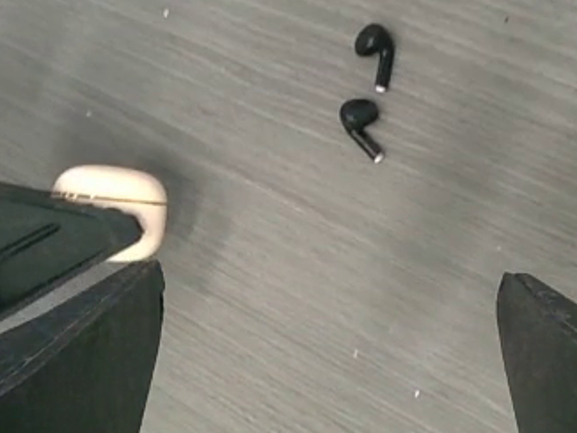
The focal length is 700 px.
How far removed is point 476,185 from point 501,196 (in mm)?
12

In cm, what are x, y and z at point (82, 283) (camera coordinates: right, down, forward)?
(-11.5, 3.7, 40.1)

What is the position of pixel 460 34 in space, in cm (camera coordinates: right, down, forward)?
(8.0, -8.5, 31.8)

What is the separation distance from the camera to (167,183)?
0.380 metres

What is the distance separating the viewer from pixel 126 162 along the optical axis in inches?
15.40

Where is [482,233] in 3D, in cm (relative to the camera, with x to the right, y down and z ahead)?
(8.9, 0.8, 31.2)

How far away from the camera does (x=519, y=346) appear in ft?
0.424

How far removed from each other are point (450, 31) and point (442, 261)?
108mm

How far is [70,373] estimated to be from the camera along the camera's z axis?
0.104 m

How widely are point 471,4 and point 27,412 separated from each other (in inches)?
11.13

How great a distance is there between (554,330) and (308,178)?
24.5 centimetres

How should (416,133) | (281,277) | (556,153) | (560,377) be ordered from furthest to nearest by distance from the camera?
(281,277)
(416,133)
(556,153)
(560,377)

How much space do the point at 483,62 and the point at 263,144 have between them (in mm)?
117

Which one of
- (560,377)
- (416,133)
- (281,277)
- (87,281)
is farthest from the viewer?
(87,281)

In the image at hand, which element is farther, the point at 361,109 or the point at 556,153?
the point at 361,109

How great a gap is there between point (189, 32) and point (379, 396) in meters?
0.213

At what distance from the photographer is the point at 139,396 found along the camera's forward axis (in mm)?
139

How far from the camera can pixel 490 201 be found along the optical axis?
0.311 m

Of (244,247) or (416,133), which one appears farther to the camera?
(244,247)

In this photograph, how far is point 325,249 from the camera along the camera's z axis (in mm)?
343

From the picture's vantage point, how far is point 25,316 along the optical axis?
41.3 cm

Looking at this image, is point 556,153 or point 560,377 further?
point 556,153

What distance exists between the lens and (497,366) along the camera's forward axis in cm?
30.8
